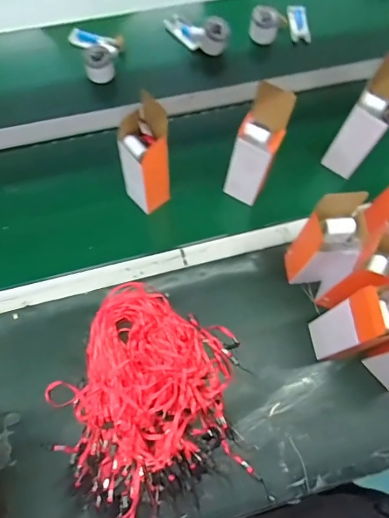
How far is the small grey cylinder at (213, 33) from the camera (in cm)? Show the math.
Endpoints: (215, 15), (215, 56)
Actual span ≈ 9.3 cm
Span in pixels = 56 − 15 = 41 px
Focal length ≈ 400 px
Distance = focal length × actual span ÷ span in pixels = 400 × 9.3 ÷ 41 = 90.7 cm
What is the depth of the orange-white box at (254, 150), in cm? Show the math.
Endpoints: (281, 88), (233, 198)
Actual span ≈ 20.8 cm
Span in pixels = √((281 − 233)² + (198 − 88)²) = 120 px
Distance = focal length × actual span ÷ span in pixels = 400 × 20.8 ÷ 120 = 69.3 cm
